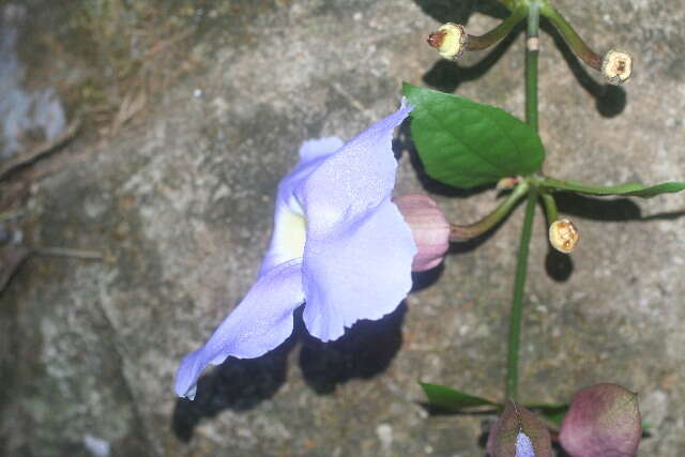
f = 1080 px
<question>Set the gripper width for the green stem located at (x=518, y=300): how wide is it? I need it in cm.</question>
<answer>0.2 cm.</answer>
<question>Set the gripper width for the flower petal located at (x=356, y=271): how wide is it?
Options: 2.9 cm | 13.3 cm | 6.2 cm | 28.6 cm</question>
<answer>2.9 cm</answer>
<question>Set the gripper width for the green leaf located at (x=470, y=139): how wide is it? I need it in cm.</question>
<answer>2.0 cm.</answer>
